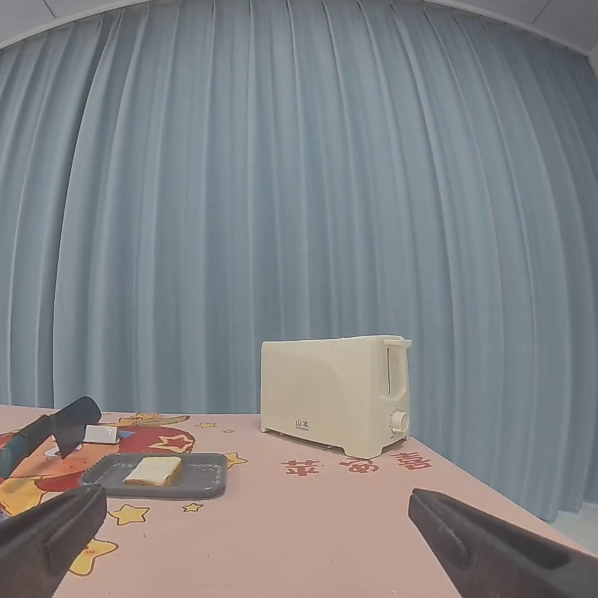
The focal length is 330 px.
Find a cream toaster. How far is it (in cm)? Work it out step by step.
Position in the image: (341, 391)
Endpoints: (335, 338), (335, 446)
Apparent size = 446 - 338 = 108 px
Physical size ~ 14.6 cm
Distance = focal length * physical size / apparent size = 330 * 14.6 / 108 = 44.6 cm
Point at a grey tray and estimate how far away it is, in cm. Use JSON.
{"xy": [204, 471], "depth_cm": 35.8}
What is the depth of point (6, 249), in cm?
126.8
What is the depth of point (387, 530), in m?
0.228
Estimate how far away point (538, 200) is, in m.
1.135
